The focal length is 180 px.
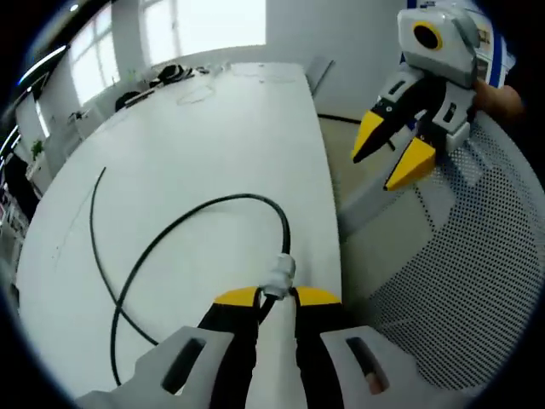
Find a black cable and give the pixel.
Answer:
(170, 227)

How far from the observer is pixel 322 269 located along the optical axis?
201mm

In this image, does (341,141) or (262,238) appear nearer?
(262,238)

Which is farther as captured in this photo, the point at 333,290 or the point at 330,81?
the point at 330,81

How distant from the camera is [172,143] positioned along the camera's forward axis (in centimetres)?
36.7

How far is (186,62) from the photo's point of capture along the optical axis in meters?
1.49

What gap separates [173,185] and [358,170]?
1.57 m

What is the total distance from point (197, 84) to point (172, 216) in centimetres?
89.0

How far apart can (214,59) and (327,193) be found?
2.25 m

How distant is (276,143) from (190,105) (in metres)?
0.43

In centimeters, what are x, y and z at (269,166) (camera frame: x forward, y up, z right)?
(31.1, 6.8, -1.0)

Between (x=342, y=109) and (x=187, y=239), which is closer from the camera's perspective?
(x=187, y=239)

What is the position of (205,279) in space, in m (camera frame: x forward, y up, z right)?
(0.190, -0.088, -0.082)

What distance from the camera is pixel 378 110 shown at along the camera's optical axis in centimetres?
12.5

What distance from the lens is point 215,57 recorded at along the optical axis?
1.49 meters

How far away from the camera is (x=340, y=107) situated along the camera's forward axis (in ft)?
6.44

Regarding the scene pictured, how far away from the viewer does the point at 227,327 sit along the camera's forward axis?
6.1 centimetres

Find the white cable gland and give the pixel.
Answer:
(280, 275)

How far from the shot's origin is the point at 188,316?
16.0 cm
